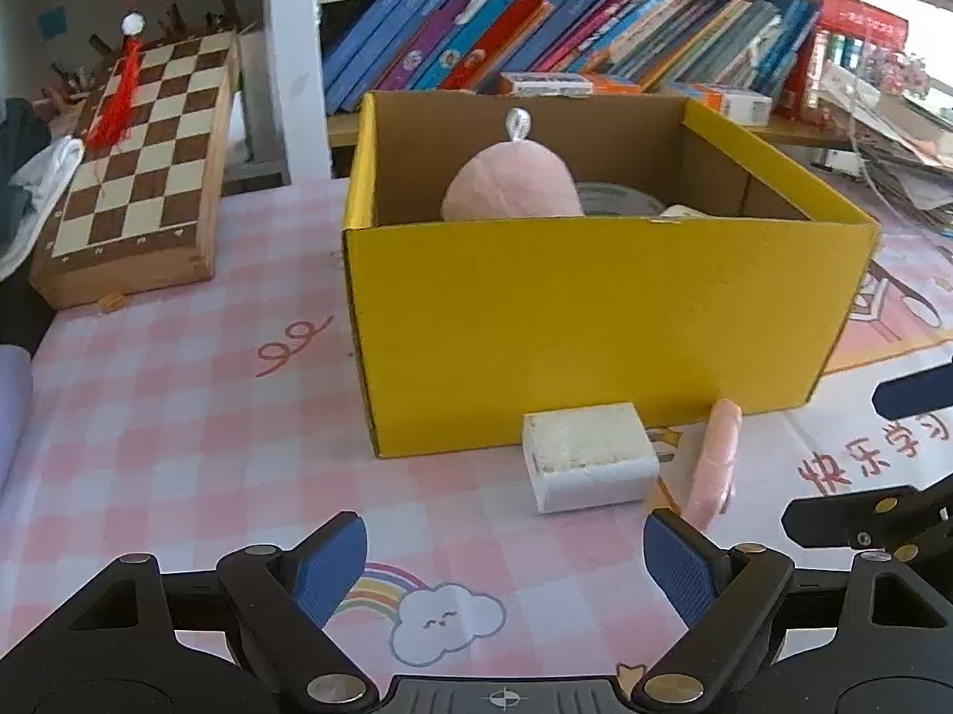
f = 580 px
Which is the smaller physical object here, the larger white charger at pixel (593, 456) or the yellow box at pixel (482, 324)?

larger white charger

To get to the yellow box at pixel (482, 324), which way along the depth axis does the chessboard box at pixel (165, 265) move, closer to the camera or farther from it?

closer

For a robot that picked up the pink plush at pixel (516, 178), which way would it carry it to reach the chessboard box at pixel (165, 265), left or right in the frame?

left

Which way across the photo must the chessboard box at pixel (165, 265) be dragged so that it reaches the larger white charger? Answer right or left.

right

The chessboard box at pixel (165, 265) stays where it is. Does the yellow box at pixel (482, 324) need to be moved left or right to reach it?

left

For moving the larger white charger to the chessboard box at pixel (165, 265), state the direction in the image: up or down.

up

